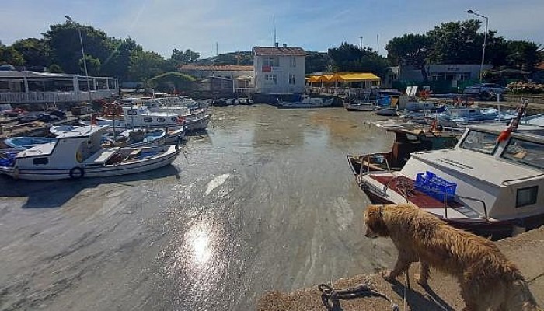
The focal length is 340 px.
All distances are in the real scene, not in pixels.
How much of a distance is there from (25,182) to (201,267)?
36.2 ft

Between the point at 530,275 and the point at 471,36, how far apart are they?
6810 cm

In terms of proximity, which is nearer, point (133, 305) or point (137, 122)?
point (133, 305)

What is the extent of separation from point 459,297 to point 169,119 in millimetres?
23456

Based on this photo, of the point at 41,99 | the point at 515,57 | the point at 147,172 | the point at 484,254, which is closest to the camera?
the point at 484,254

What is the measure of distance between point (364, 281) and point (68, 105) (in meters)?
35.5

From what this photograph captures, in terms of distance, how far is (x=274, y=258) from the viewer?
7.96 m

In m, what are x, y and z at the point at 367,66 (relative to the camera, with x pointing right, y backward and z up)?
(17.96, -64.31, 16.65)

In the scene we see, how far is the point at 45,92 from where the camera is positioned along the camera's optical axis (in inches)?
1237

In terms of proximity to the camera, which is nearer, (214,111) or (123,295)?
(123,295)

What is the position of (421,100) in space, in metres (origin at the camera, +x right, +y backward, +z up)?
(17.52, -40.25, 6.42)

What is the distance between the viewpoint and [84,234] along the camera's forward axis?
9.45 m

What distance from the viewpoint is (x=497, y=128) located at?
8.73 meters

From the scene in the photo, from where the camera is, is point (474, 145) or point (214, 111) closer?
point (474, 145)

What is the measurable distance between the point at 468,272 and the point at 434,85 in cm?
5676

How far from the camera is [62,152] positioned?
14.5m

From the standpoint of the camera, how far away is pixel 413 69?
215ft

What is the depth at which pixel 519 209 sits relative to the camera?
24.2ft

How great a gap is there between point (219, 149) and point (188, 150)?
6.17ft

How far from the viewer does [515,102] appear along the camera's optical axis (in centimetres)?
3575

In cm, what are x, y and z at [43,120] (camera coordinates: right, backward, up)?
(-1712, -2570, 264)

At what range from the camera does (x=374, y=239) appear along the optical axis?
8.66m

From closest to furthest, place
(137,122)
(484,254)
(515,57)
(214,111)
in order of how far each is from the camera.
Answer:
(484,254) < (137,122) < (214,111) < (515,57)
